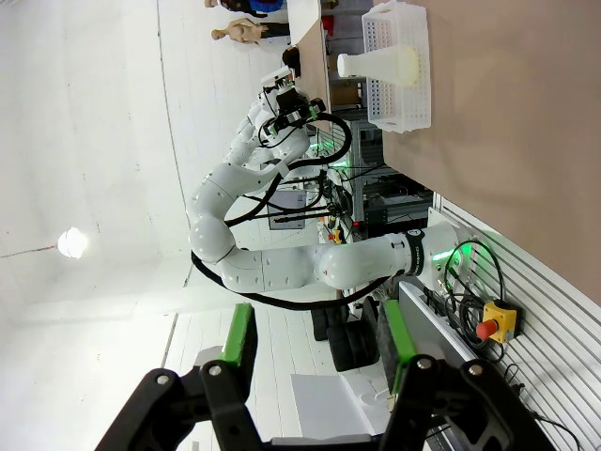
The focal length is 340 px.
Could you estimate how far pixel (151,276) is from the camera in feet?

Looking through the camera, pixel (151,276) is about 12.8ft away.

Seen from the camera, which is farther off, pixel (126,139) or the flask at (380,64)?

Checking pixel (126,139) against the flask at (380,64), the farther from the camera turns out to be pixel (126,139).

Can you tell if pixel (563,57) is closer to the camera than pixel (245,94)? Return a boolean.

True

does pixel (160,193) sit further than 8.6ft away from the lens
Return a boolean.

True

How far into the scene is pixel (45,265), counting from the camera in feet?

In camera coordinates, pixel (45,265) has a depth of 13.0ft.

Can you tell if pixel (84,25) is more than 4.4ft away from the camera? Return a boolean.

True

